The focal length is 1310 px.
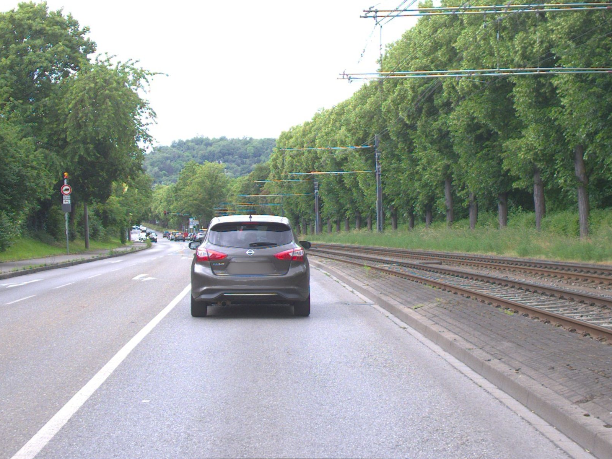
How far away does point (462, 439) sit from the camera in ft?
29.1

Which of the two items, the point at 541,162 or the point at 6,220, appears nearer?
the point at 6,220

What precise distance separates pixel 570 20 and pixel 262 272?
95.9ft

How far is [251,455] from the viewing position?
8183mm

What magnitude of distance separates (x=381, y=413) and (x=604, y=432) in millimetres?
2161

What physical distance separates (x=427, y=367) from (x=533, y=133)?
161ft

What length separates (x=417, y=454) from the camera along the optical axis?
27.1 feet

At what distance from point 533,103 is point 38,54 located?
3600cm

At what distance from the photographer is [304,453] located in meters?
8.29

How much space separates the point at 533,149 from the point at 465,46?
7.06 meters

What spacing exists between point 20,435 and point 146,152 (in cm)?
7129

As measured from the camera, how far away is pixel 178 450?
27.2 ft

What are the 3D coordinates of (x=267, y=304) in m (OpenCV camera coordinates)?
(-0.57, 1.10, 19.25)

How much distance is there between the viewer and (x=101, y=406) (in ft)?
33.0

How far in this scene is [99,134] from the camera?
7855 centimetres

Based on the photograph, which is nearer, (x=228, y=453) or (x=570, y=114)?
(x=228, y=453)

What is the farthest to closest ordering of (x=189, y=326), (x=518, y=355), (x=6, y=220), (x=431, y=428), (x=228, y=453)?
(x=6, y=220), (x=189, y=326), (x=518, y=355), (x=431, y=428), (x=228, y=453)

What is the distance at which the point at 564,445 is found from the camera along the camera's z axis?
8.56 meters

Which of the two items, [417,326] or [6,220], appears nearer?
[417,326]

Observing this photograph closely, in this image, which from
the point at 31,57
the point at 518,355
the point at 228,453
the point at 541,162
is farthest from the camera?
the point at 31,57

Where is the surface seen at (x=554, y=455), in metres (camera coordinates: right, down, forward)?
(1.54, 1.39, 8.12)

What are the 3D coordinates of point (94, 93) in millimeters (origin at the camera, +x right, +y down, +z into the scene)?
(-12040, -7714, 74565)

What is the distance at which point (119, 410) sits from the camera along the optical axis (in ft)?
32.9
